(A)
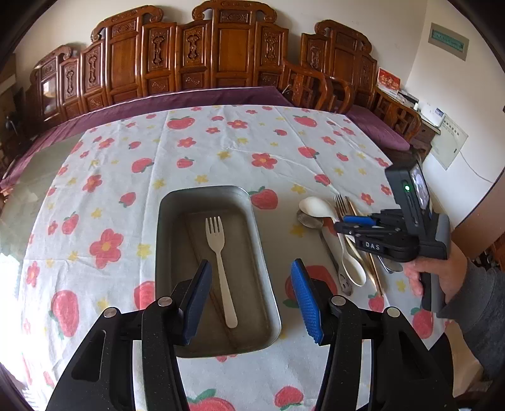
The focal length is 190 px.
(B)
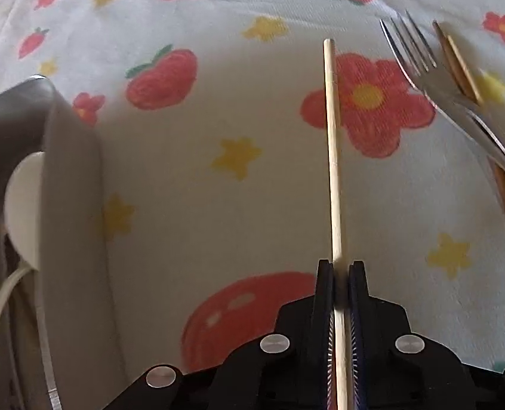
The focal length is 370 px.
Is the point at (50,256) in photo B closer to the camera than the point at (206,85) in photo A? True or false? True
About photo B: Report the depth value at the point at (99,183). 193 millimeters
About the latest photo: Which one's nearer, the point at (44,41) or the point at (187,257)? The point at (187,257)
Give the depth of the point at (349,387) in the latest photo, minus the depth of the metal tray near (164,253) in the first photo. -111 millimeters
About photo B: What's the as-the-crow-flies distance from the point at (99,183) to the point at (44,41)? 186 millimeters
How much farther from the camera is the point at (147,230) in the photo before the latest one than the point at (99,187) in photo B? 81 millimeters
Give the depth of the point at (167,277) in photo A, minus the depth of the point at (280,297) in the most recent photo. 66 millimeters
